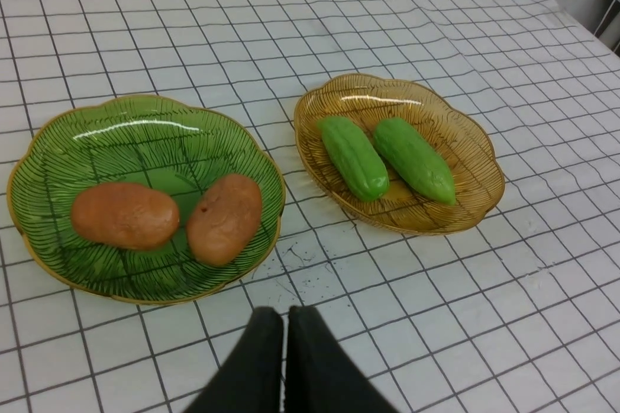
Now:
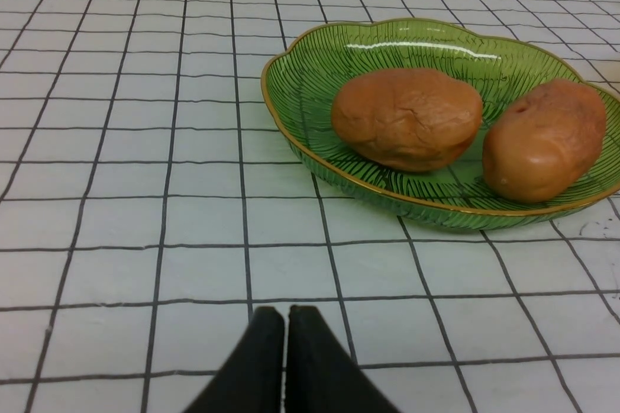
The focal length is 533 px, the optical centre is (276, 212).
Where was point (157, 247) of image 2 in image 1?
out of view
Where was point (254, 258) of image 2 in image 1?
[26, 356]
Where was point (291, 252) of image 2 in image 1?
[53, 344]
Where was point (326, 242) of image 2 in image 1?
[79, 329]
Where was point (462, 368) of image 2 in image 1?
[171, 403]
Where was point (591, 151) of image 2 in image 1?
[248, 233]
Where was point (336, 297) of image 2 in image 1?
[89, 374]
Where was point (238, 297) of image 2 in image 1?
[17, 394]
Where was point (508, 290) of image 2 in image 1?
[203, 336]
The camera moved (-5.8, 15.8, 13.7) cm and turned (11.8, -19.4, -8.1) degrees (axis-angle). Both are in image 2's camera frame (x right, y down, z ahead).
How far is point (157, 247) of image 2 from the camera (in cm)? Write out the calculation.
In image 1: out of view, so can't triangulate
Estimated depth ≈ 29.9 cm
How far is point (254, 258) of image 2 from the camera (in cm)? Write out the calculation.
In image 1: (26, 356)
Lens distortion: small
With the camera's turn undone = (26, 356) rotated by (-11.8, 19.4, 8.1) degrees = (189, 437)
Parallax in y = 437 − 258 = 179 px
Pixels from centre = 437 − 212 = 225 px
Depth = (focal length × move down − pixels from centre × move ahead) / parallax = (533 × 15.8 − 225 × 13.7) / 179 = (8421.4 − 3082.5) / 179 = 5338.9 / 179 = 29.8 cm
